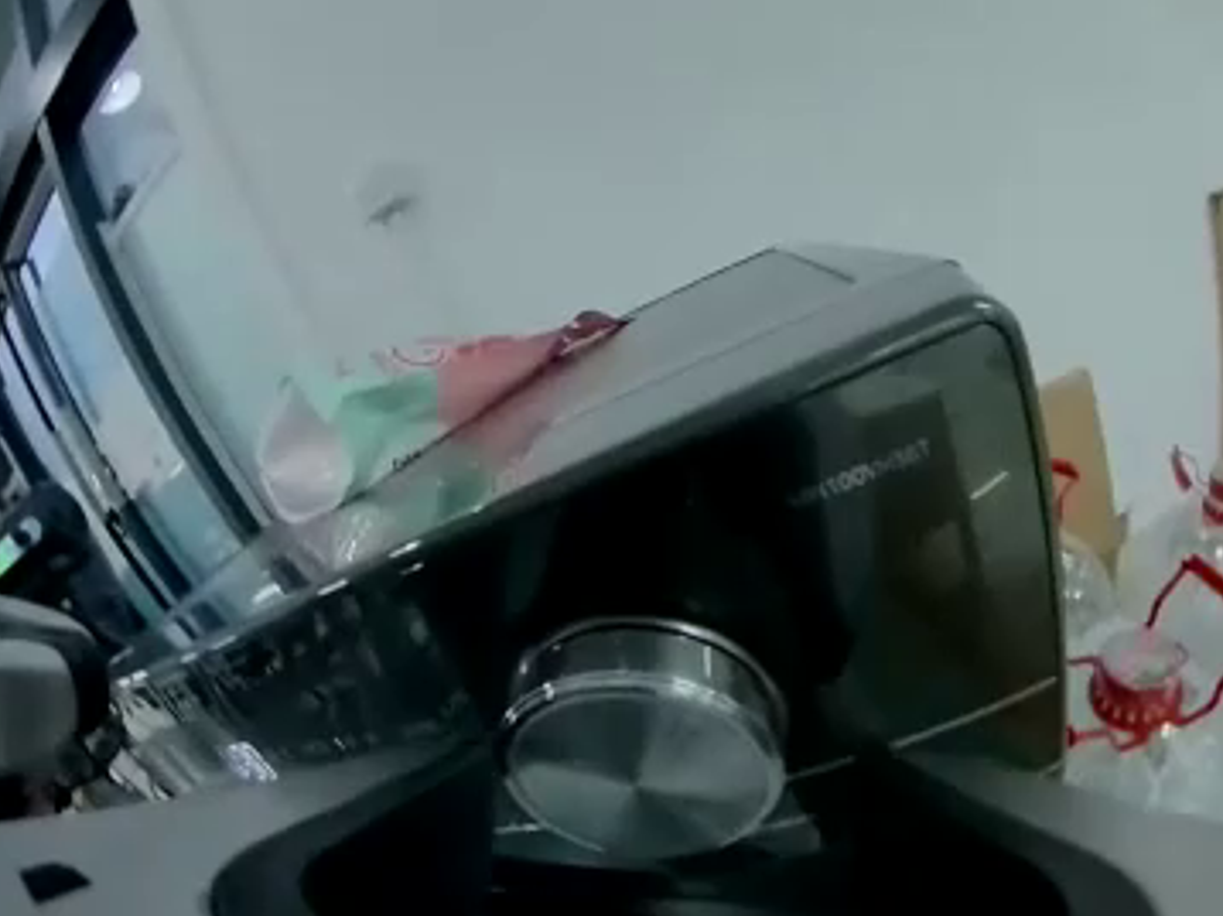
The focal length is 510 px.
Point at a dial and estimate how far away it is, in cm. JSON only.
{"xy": [643, 733], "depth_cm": 7.2}
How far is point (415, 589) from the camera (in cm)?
10.9
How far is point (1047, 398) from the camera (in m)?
0.740
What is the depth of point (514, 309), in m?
0.810
